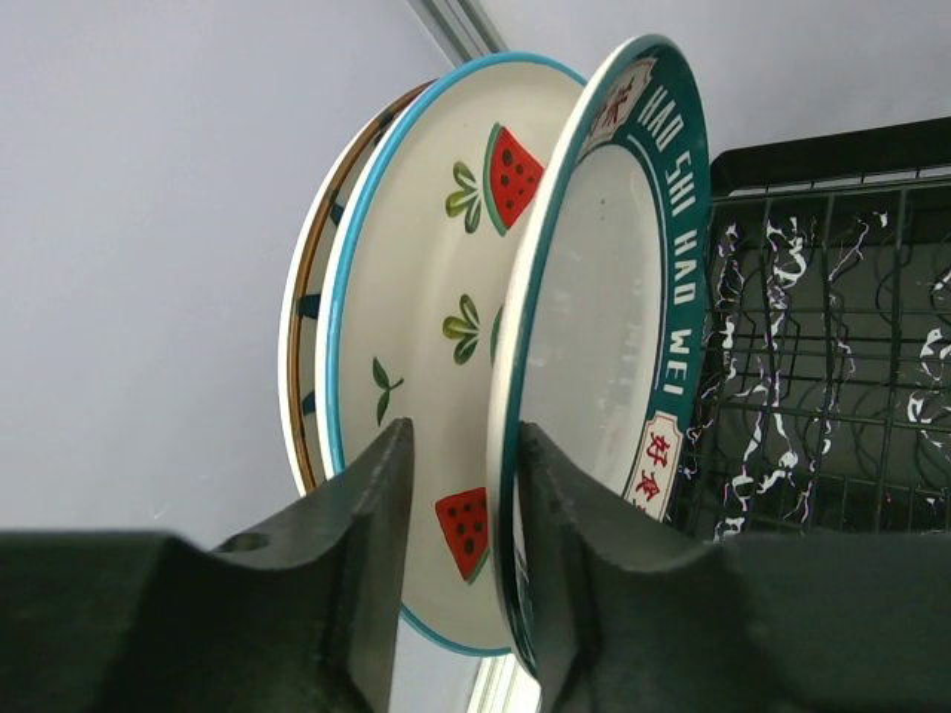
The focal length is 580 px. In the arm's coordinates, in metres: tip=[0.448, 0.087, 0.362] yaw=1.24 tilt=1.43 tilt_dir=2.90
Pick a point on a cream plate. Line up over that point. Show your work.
Cream plate: pixel (421, 263)
Going straight down, the gripper lands at: (740, 608)
Offset right in the picture ~ -0.002 m
Offset up in the picture ~ 0.043 m
Picture right, in the arm's axes = (cos(yaw), sin(yaw)) = (cos(1.24), sin(1.24)) = (0.325, 0.946)
Picture up, in the arm's axes = (-sin(yaw), cos(yaw)) = (-0.946, 0.325)
Move = offset right * picture right + offset up * picture up = -0.002 * (0.325, 0.946) + 0.043 * (-0.946, 0.325) = (-0.041, 0.012) m
Target = tip + move = (0.448, 0.087) + (-0.041, 0.012) = (0.407, 0.099) m
Distance to move = sqrt((-0.041)**2 + 0.012**2) = 0.043 m
Lined up before the move (within 0.02 m)? 0.043 >= 0.02, so no
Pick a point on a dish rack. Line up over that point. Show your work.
Dish rack: pixel (820, 431)
Going straight down, the gripper lands at: (740, 608)
Offset right in the picture ~ 0.082 m
Offset up in the picture ~ 0.114 m
Picture right, in the arm's axes = (cos(yaw), sin(yaw)) = (cos(1.24), sin(1.24)) = (0.325, 0.946)
Picture up, in the arm's axes = (-sin(yaw), cos(yaw)) = (-0.946, 0.325)
Move = offset right * picture right + offset up * picture up = 0.082 * (0.325, 0.946) + 0.114 * (-0.946, 0.325) = (-0.081, 0.115) m
Target = tip + move = (0.448, 0.087) + (-0.081, 0.115) = (0.367, 0.202) m
Distance to move = sqrt((-0.081)**2 + 0.115**2) = 0.141 m
Lined up before the move (within 0.02 m)? 0.141 >= 0.02, so no
